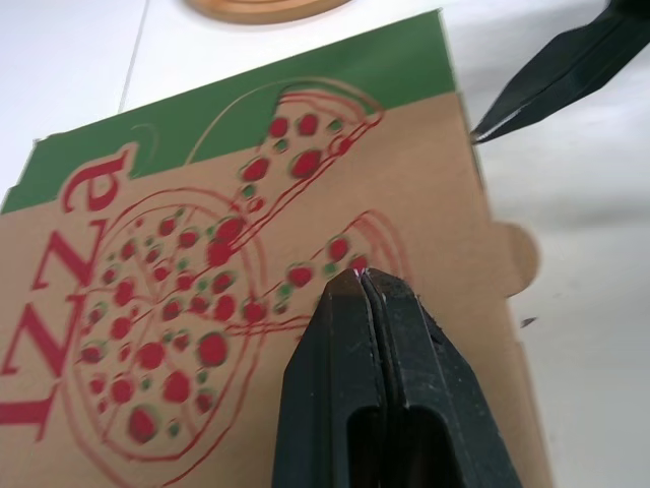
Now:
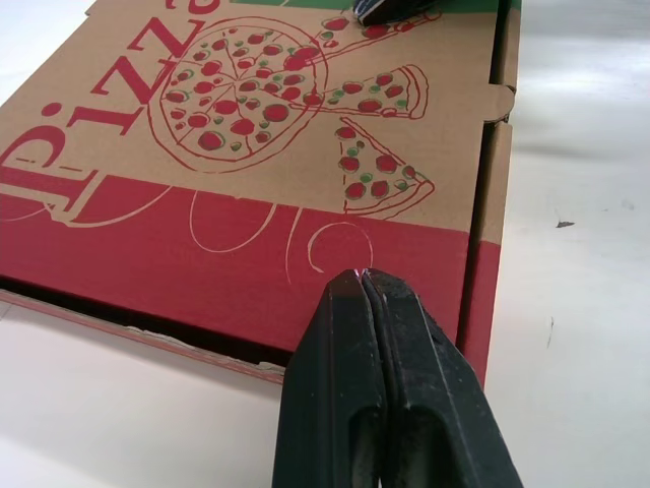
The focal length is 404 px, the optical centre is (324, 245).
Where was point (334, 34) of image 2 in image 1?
[256, 186]
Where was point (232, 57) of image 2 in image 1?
[144, 266]
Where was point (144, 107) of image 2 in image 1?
[59, 383]
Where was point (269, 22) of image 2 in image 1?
[177, 195]
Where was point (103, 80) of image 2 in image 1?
[10, 351]
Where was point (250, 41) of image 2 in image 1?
[161, 232]
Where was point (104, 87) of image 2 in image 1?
[12, 363]
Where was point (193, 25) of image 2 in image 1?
[95, 230]
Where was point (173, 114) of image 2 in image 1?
[91, 386]
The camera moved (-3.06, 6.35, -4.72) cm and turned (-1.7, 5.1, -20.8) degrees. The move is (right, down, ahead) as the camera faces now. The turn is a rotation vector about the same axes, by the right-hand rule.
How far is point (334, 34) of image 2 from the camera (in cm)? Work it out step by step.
Match in image 1: (256, 186)
Lens distortion: small
With the camera's turn undone = (256, 186) rotated by (1.7, -5.1, 20.8) degrees = (247, 146)
Disparity in y = 146 - 34 = 112 px
Pixels from centre = 146 - 245 = -99 px
Depth = (focal length * move down - pixels from centre * move ahead) / disparity = (404 * 6.35 - (-99) * (-4.72)) / 112 = (2565.4 - 467.28) / 112 = 2098.12 / 112 = 18.7 cm
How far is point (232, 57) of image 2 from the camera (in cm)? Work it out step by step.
Match in image 1: (144, 266)
Lens distortion: small
With the camera's turn undone = (144, 266) rotated by (1.7, -5.1, 20.8) degrees = (106, 180)
Disparity in x = 106 - 232 = -126 px
Pixels from centre = 106 - 324 = -218 px
Depth = (focal length * move right - pixels from centre * move ahead) / disparity = (404 * (-3.06) - (-218) * (-4.72)) / (-126) = (-1236.24 - 1028.96) / (-126) = -2265.2 / (-126) = 18.0 cm
